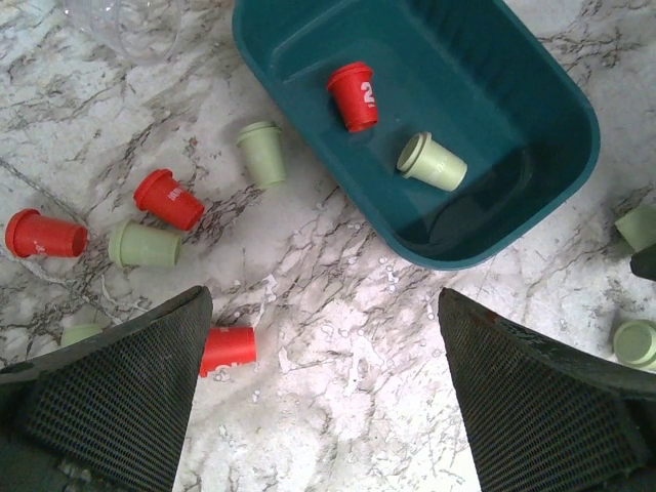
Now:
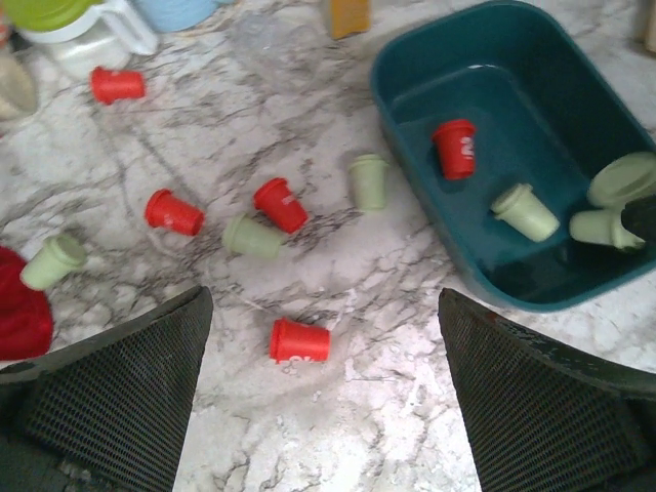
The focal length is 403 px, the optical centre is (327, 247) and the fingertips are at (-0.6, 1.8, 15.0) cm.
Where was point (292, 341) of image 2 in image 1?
[215, 350]
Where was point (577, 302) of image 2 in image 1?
[504, 244]
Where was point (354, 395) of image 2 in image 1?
[294, 386]
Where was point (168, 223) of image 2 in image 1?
[40, 250]
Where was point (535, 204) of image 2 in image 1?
[441, 153]
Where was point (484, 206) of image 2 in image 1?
[392, 160]
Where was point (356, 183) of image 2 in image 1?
[249, 159]
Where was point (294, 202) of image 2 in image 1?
[184, 194]
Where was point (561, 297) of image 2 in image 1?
[487, 244]
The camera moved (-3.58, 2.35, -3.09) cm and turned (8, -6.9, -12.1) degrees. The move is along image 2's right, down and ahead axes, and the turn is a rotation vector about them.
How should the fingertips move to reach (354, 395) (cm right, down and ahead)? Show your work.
Match in image 1: (294, 386)
Lens distortion: small
Corrected for the turn = (294, 386) rotated by (-8, 6.9, 12.1) degrees = (306, 445)
Shift in y = 445 - 395 = 50 px
Pixels from centre = 445 - 247 = 198 px
Depth = (focal length * move down - pixels from centre * move ahead) / shift = (403 * 2.35 - 198 * (-3.09)) / 50 = (947.05 - (-611.82)) / 50 = 1558.87 / 50 = 31.2 cm
Right of the camera = (x - centre x) * depth / focal length = (354 - 327) * 31.2 / 403 = 2.1 cm
Down from the camera = (y - centre y) * depth / focal length = (395 - 247) * 31.2 / 403 = 11.5 cm
Offset = (right, down, depth) - fingertips = (2.1, 11.5, 31.2) - (-0.6, 1.8, 15.0) = (2.7, 9.7, 16.2) cm
Is that point where the fingertips would close? no
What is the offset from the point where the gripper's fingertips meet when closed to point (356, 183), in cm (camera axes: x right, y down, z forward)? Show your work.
Match in image 1: (249, 159)
Lens distortion: small
Corrected for the turn = (249, 159) rotated by (-8, 6.9, 12.1) degrees = (313, 208)
Shift in x = 313 - 356 = -43 px
Pixels from centre = 313 - 327 = -14 px
Depth = (focal length * move right - pixels from centre * move ahead) / shift = (403 * (-3.58) - (-14) * (-3.09)) / (-43) = (-1442.74 - 43.26) / (-43) = -1486 / (-43) = 34.6 cm
Right of the camera = (x - centre x) * depth / focal length = (356 - 327) * 34.6 / 403 = 2.5 cm
Down from the camera = (y - centre y) * depth / focal length = (183 - 247) * 34.6 / 403 = -5.5 cm
Offset = (right, down, depth) - fingertips = (2.5, -5.5, 34.6) - (-0.6, 1.8, 15.0) = (3.1, -7.3, 19.6) cm
Is that point where the fingertips would close? no
